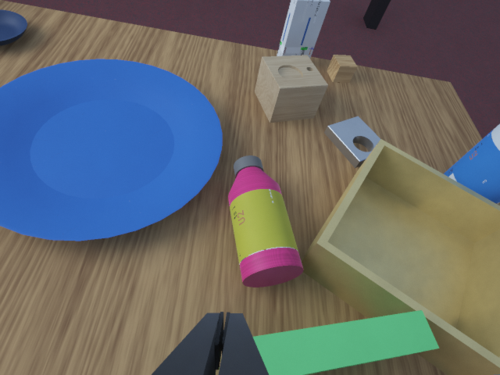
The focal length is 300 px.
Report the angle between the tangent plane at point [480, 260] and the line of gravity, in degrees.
Roughly 0°.
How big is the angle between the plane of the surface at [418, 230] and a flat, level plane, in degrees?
Roughly 0°.
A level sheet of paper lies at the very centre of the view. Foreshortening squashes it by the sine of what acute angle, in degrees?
Roughly 54°.
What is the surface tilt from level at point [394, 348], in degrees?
Roughly 0°.
